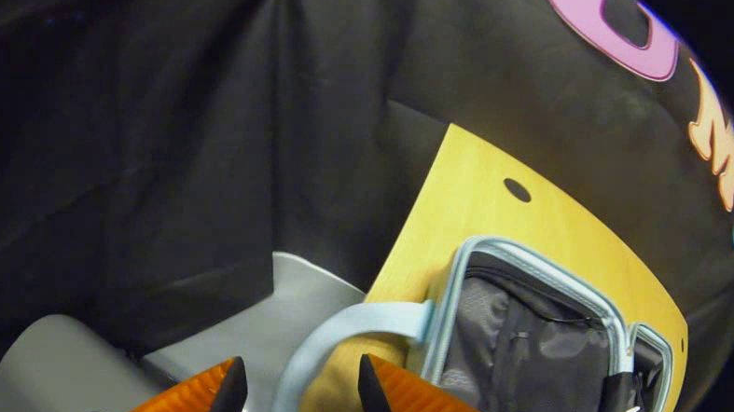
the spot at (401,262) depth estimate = 24.9 centimetres
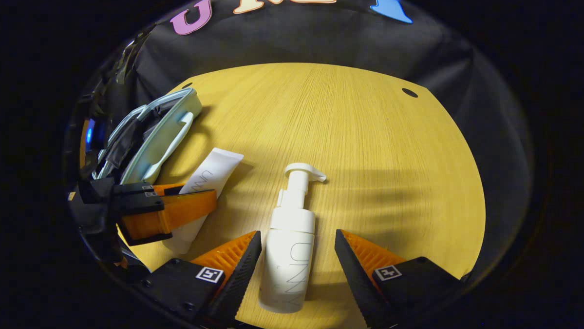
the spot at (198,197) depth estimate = 13.6 centimetres
